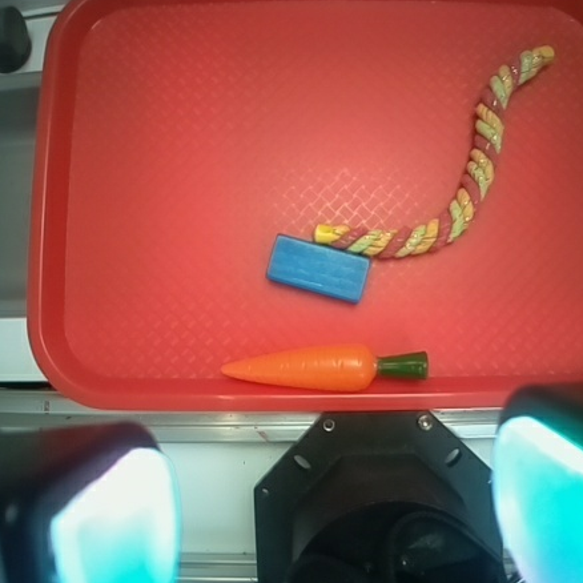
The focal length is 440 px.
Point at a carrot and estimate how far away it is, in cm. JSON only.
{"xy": [322, 368], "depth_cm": 26.8}
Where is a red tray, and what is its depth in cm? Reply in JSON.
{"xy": [204, 76], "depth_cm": 29.5}
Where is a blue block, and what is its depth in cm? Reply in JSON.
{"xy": [317, 268], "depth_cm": 27.6}
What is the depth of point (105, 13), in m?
0.296
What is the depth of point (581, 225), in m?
0.295
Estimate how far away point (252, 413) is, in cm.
28.4
